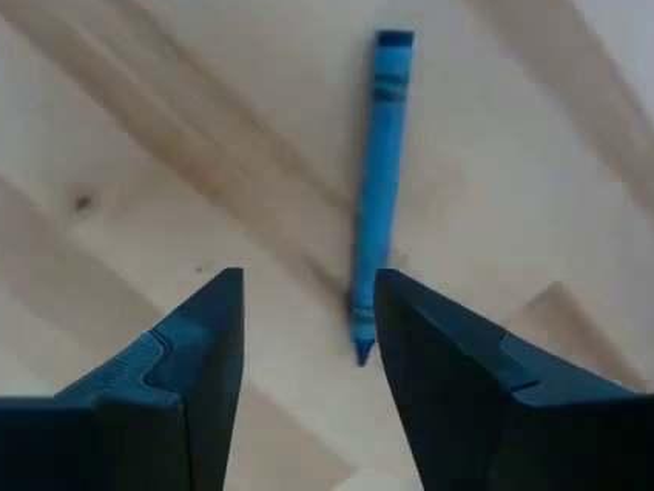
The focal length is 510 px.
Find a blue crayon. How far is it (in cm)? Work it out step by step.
Location: (377, 186)
Opposite edges: (359, 365), (395, 30)
Apparent size = √((395 - 359)² + (365 - 30)²) = 337 px
Physical size ≈ 9.4 cm
Distance from the camera = focal length × physical size / apparent size = 510 × 9.4 / 337 = 14.2 cm
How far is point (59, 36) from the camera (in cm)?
11.7
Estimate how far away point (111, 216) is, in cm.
13.3
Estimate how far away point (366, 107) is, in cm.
12.5
